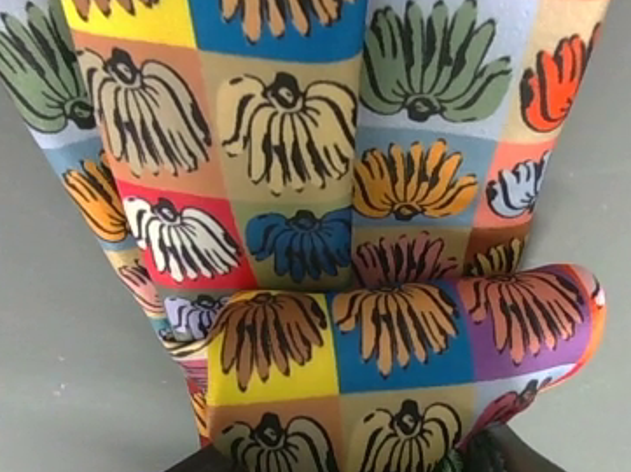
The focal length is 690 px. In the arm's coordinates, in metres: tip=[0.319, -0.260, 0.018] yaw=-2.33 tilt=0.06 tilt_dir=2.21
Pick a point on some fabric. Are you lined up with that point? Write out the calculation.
Fabric: at (294, 102)
Spot straight below the gripper: (368, 375)
Offset right in the image ≈ -0.007 m
Offset up in the image ≈ 0.084 m
Image right, in the arm's axes = (cos(yaw), sin(yaw)) = (cos(-2.33), sin(-2.33)) = (-0.688, -0.725)
Image up, in the arm's axes = (-sin(yaw), cos(yaw)) = (0.725, -0.688)
Move = offset right × image right + offset up × image up = -0.007 × (-0.688, -0.725) + 0.084 × (0.725, -0.688) = (0.066, -0.053) m
New position = tip + move = (0.319, -0.260) + (0.066, -0.053) = (0.385, -0.313) m
Length of the move = √(0.066² + (-0.053)²) = 0.085 m
Lined up (within 0.02 m)? 0.085 ≥ 0.02, so no
